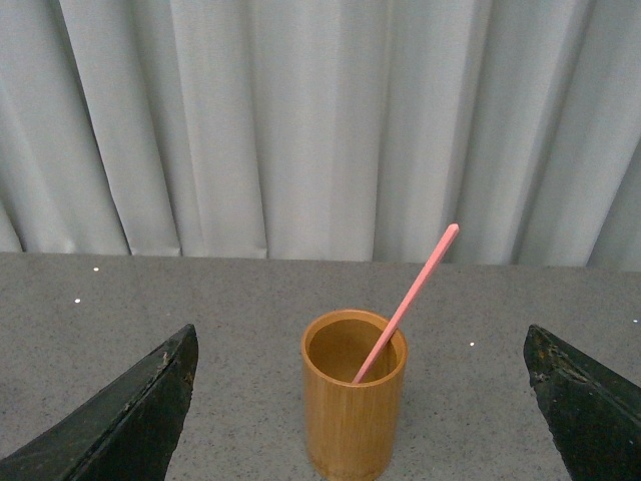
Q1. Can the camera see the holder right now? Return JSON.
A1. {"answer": true}

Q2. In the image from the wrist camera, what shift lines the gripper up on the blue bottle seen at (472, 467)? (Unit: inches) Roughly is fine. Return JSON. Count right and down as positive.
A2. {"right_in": null, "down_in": null}

